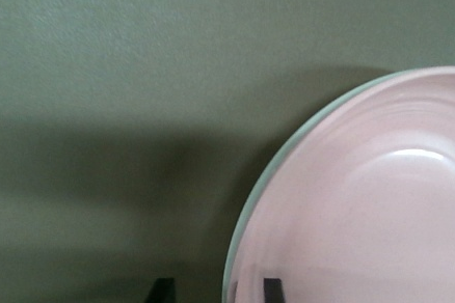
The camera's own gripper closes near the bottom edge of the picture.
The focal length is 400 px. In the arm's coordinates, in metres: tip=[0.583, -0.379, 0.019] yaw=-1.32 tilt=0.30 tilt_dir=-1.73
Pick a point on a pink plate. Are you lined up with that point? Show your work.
Pink plate: pixel (409, 218)
Spot straight below the gripper: (216, 299)
Gap right in the picture ≈ 0.097 m
Gap up in the picture ≈ 0.021 m
Picture right, in the arm's axes = (cos(yaw), sin(yaw)) = (cos(-1.32), sin(-1.32)) = (0.248, -0.969)
Picture up, in the arm's axes = (-sin(yaw), cos(yaw)) = (0.969, 0.248)
Move = gap right × picture right + gap up × picture up = 0.097 × (0.248, -0.969) + 0.021 × (0.969, 0.248) = (0.044, -0.089) m
Target = tip + move = (0.583, -0.379) + (0.044, -0.089) = (0.627, -0.468) m
Length of the move = √(0.044² + (-0.089)²) = 0.099 m
Lined up (within 0.02 m)? 0.099 ≥ 0.02, so no
